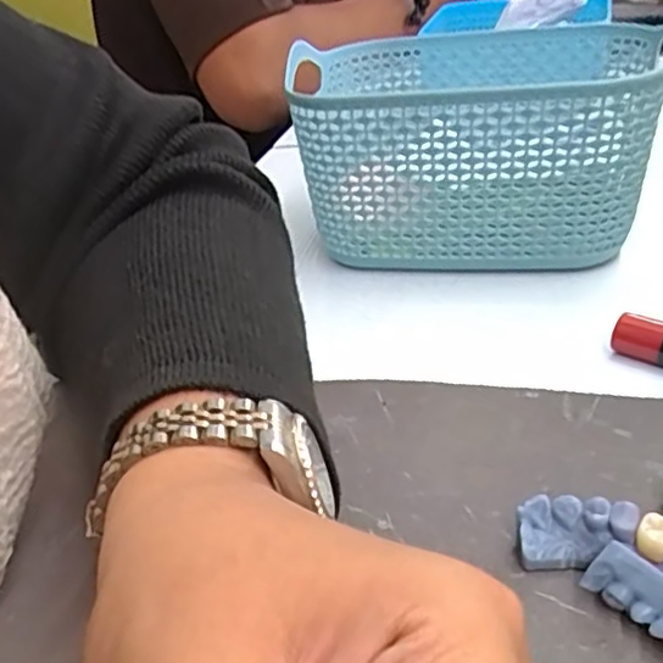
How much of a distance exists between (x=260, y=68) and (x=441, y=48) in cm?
29.4

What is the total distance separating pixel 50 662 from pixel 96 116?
180 mm

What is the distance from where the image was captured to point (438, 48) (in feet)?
1.378

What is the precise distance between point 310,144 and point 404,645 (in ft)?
0.932

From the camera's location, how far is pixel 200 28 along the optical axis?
0.689 meters

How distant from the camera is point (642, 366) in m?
0.276

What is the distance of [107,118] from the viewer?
0.269m

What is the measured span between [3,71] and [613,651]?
0.794ft

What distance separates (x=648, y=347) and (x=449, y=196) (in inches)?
4.44

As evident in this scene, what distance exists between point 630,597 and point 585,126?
0.202 metres

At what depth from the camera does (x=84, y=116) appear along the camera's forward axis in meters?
0.263

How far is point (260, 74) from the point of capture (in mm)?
682

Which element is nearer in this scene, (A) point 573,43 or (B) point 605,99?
(B) point 605,99

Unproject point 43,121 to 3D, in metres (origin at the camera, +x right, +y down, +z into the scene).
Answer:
(-0.092, -0.065, 0.251)

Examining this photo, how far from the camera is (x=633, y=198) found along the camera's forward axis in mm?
331

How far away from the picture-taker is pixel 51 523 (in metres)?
0.232

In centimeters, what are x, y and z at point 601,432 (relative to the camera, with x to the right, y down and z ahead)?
(9.1, 3.5, 23.9)

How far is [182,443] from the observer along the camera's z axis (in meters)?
0.159

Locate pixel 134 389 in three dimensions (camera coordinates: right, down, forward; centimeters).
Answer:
(-4.9, 1.6, 18.1)
